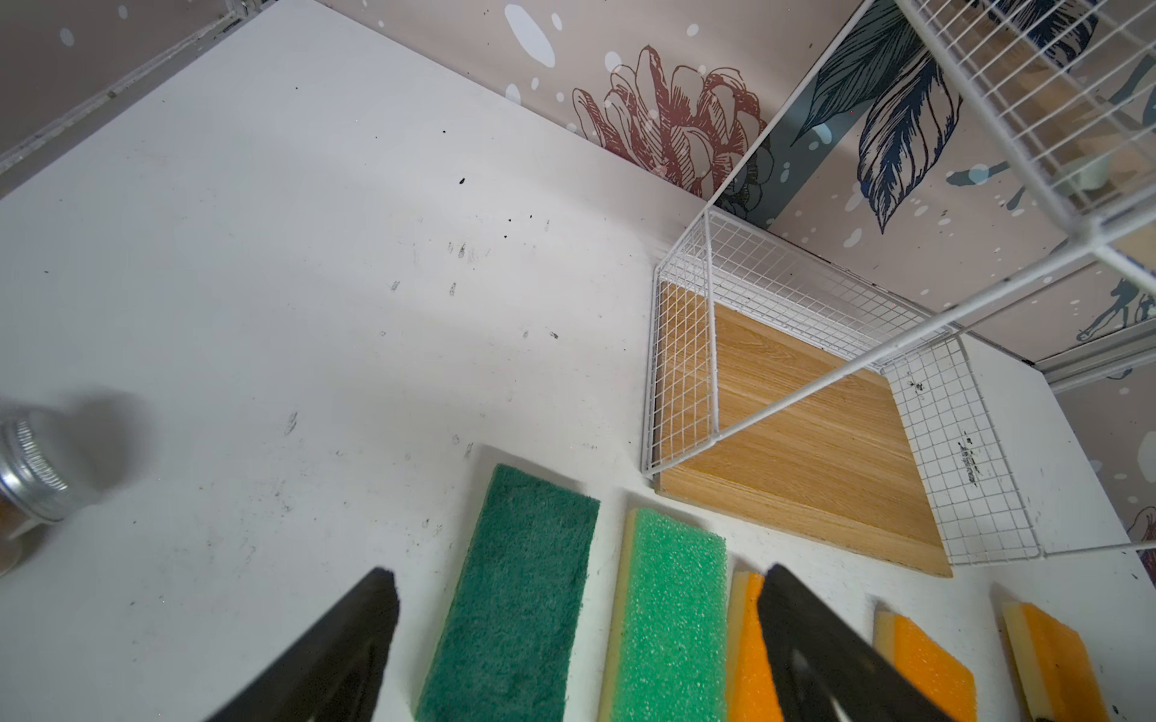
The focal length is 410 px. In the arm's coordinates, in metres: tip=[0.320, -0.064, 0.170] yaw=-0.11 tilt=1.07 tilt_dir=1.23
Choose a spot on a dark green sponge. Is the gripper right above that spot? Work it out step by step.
Dark green sponge: at (500, 665)
Going straight down, the gripper lands at: (468, 608)
Gap right in the image ≈ 0.018 m
Gap up in the image ≈ -0.023 m
Image right, in the arm's axes = (cos(yaw), sin(yaw)) = (cos(-0.11), sin(-0.11)) = (0.994, -0.110)
Image up, in the arm's axes = (-sin(yaw), cos(yaw)) = (0.110, 0.994)
Move = gap right × image right + gap up × image up = 0.018 × (0.994, -0.110) + (-0.023) × (0.110, 0.994) = (0.015, -0.025) m
Goal = tip + move = (0.320, -0.064) + (0.015, -0.025) = (0.335, -0.089) m
Length of the move = √(0.015² + (-0.025)²) = 0.029 m
Lined up (within 0.02 m)? 0.029 ≥ 0.02, so no
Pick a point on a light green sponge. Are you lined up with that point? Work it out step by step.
Light green sponge: at (664, 680)
Going straight down, the gripper lands at: (468, 608)
Gap right in the image ≈ 0.111 m
Gap up in the image ≈ -0.033 m
Image right, in the arm's axes = (cos(yaw), sin(yaw)) = (cos(-0.11), sin(-0.11)) = (0.994, -0.110)
Image up, in the arm's axes = (-sin(yaw), cos(yaw)) = (0.110, 0.994)
Move = gap right × image right + gap up × image up = 0.111 × (0.994, -0.110) + (-0.033) × (0.110, 0.994) = (0.107, -0.045) m
Goal = tip + move = (0.320, -0.064) + (0.107, -0.045) = (0.427, -0.109) m
Length of the move = √(0.107² + (-0.045)²) = 0.116 m
Lined up (within 0.02 m)? 0.116 ≥ 0.02, so no
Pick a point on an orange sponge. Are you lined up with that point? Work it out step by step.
Orange sponge: at (929, 668)
Going straight down, the gripper lands at: (468, 608)
Gap right in the image ≈ 0.334 m
Gap up in the image ≈ -0.037 m
Image right, in the arm's axes = (cos(yaw), sin(yaw)) = (cos(-0.11), sin(-0.11)) = (0.994, -0.110)
Image up, in the arm's axes = (-sin(yaw), cos(yaw)) = (0.110, 0.994)
Move = gap right × image right + gap up × image up = 0.334 × (0.994, -0.110) + (-0.037) × (0.110, 0.994) = (0.328, -0.074) m
Goal = tip + move = (0.320, -0.064) + (0.328, -0.074) = (0.648, -0.138) m
Length of the move = √(0.328² + (-0.074)²) = 0.336 m
Lined up (within 0.02 m)? 0.336 ≥ 0.02, so no
